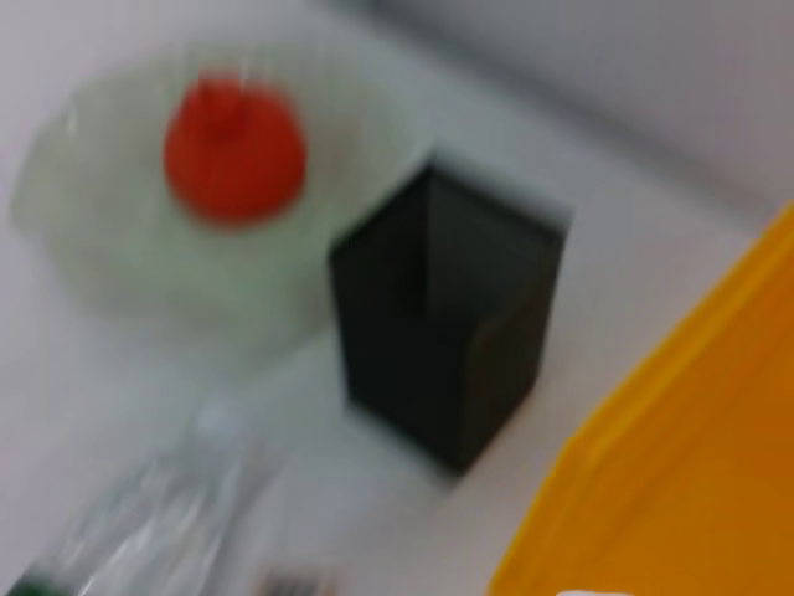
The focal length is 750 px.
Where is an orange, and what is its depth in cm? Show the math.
Pixel: (236, 149)
Opposite edges: (167, 133), (304, 174)
Apparent span = sqrt((304 - 167)^2 + (174 - 133)^2) = 143 px
Real span ≈ 8.2 cm
Distance = focal length * real span / apparent span = 750 * 8.2 / 143 = 43.0 cm
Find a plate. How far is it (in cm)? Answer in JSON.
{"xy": [87, 235], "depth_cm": 43.5}
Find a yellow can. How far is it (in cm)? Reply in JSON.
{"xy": [671, 498], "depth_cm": 34.6}
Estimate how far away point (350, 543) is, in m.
0.34
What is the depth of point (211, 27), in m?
0.62
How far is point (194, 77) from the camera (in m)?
0.49
